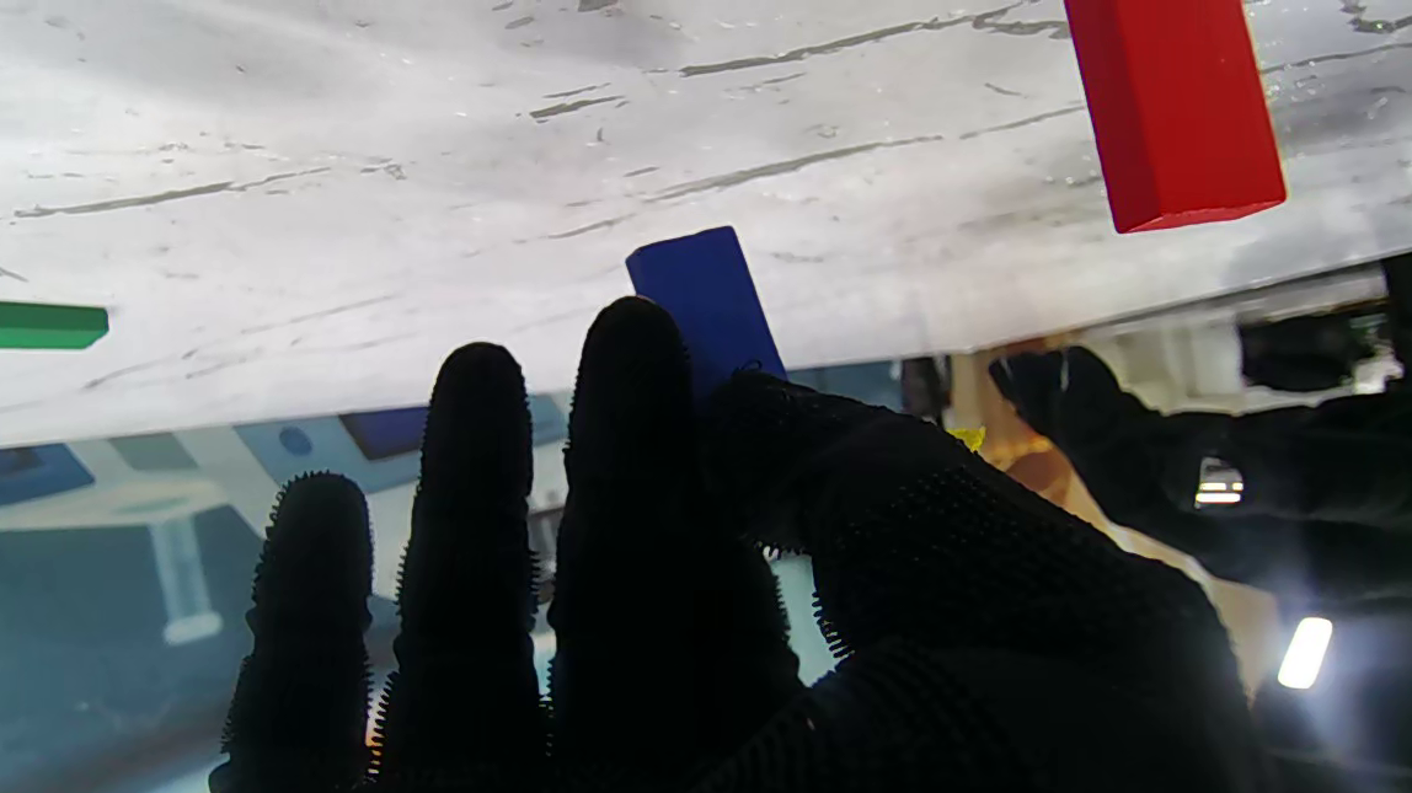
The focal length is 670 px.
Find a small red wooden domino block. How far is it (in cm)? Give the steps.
Position in the image: (1176, 100)
Opposite edges: (1093, 122), (1261, 85)
Size in pixels = √((1261 − 1093)² + (122 − 85)²) = 172 px
Physical size ≈ 2.1 cm
Depth = focal length × physical size ÷ size in pixels = 670 × 2.1 ÷ 172 = 8.2 cm
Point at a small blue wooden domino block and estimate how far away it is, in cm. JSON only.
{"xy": [689, 274], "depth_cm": 11.3}
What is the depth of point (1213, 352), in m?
1.911
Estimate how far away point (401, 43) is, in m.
0.092
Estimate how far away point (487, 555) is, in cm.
11.4
